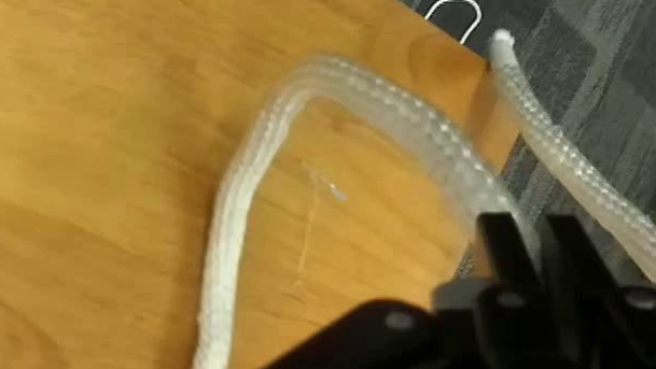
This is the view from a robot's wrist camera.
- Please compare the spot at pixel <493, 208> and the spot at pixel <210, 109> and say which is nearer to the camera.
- the spot at pixel <493, 208>
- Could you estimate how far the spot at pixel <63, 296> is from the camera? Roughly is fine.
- 311 millimeters
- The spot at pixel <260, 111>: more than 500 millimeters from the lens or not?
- no
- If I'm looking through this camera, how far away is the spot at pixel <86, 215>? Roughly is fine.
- 308 millimeters
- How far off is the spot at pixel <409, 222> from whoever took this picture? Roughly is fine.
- 381 millimeters
